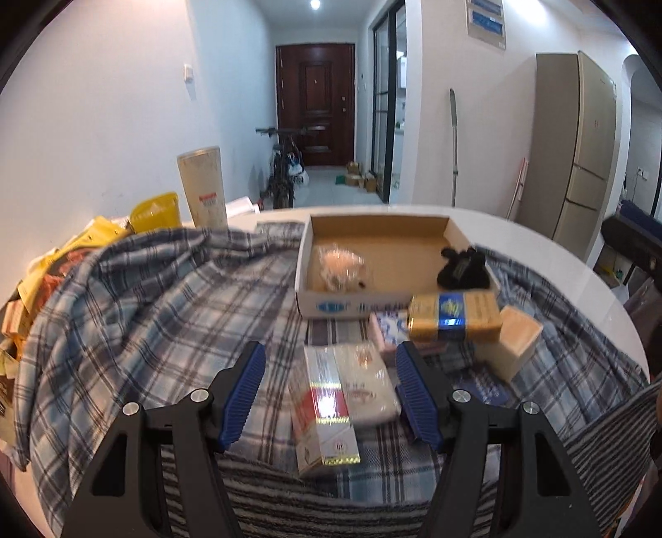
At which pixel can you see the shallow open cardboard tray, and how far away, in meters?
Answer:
(381, 299), 0.26 m
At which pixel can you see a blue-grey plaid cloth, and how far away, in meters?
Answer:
(145, 311), 0.27 m
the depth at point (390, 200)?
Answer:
2.61 m
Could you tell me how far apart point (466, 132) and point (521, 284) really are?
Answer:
1.45 m
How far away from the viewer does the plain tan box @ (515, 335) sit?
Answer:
0.18 m
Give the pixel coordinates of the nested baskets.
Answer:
can't see any nested baskets
